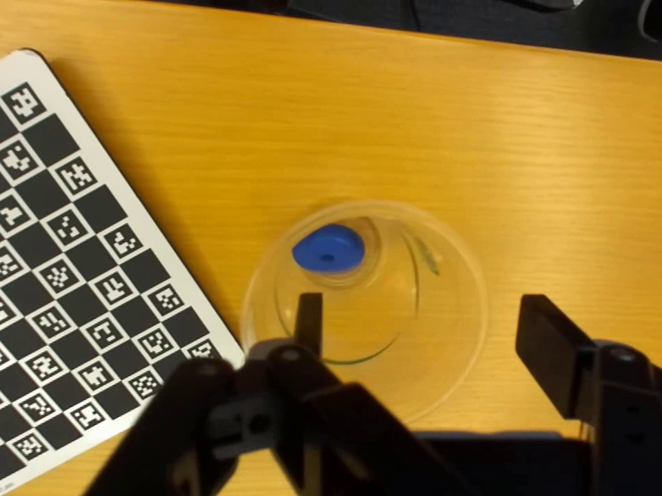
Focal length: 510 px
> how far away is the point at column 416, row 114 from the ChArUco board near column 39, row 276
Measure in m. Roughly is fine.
0.22m
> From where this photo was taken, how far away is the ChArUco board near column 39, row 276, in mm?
270mm
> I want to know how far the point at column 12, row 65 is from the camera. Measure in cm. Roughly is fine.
24cm
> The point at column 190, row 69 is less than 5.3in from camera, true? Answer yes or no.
no
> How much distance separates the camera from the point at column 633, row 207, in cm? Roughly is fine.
30cm
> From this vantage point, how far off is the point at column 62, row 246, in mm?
266mm
